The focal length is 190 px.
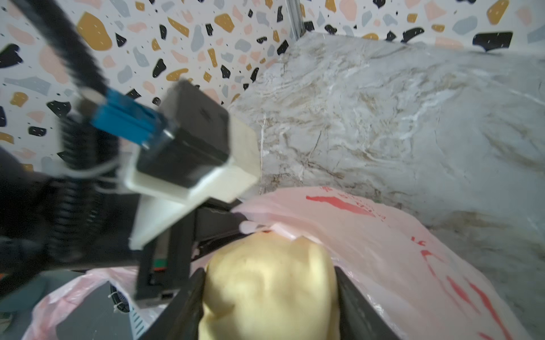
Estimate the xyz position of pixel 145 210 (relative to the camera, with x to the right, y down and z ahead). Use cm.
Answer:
(-7.2, 2.3, 11.2)

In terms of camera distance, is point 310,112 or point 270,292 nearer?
point 270,292

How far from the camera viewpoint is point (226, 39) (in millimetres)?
591

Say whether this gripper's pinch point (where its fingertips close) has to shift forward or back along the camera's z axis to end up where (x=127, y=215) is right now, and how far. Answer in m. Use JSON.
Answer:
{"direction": "forward", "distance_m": 0.020}

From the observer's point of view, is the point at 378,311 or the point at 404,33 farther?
the point at 404,33

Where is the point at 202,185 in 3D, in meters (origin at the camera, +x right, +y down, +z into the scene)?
(-0.029, 0.007, 0.083)

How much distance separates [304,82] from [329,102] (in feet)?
0.39

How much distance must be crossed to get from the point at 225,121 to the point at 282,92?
19.98 inches

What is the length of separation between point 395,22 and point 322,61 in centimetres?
19.0

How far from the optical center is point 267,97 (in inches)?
22.49

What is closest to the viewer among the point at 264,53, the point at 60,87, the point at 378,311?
the point at 378,311

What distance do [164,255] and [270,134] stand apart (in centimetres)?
40.2

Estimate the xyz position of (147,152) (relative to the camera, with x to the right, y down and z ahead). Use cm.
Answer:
(-4.5, -0.6, 7.0)

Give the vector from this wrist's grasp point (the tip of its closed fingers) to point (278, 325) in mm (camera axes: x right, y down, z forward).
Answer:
(3, 4, -24)

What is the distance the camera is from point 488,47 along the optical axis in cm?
39.4

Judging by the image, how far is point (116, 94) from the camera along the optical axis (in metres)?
0.07

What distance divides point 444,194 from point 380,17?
0.46 metres

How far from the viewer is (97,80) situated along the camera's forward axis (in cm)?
6.7

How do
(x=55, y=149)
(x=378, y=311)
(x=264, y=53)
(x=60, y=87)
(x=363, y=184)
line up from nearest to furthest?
(x=378, y=311)
(x=363, y=184)
(x=60, y=87)
(x=55, y=149)
(x=264, y=53)

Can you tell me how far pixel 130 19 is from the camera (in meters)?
0.45

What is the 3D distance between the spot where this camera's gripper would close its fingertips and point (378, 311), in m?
0.06

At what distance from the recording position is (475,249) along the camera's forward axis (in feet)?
0.80

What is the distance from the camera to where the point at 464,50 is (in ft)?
1.36

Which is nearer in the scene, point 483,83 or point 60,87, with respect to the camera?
point 483,83

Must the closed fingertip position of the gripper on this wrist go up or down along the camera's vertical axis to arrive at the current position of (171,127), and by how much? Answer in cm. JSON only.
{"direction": "up", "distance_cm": 6.3}

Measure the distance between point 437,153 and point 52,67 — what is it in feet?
2.55

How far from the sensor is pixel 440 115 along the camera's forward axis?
34.9cm
